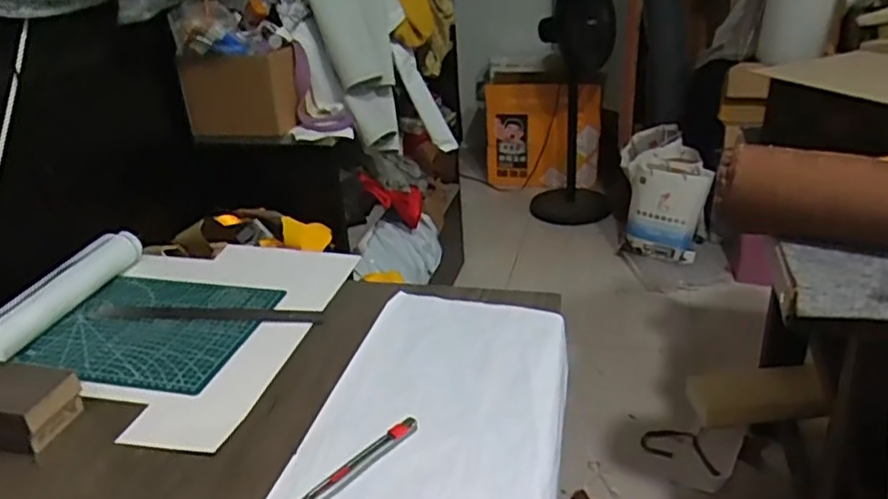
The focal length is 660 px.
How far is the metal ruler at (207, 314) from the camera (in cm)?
85.1
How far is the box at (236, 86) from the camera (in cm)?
130.7
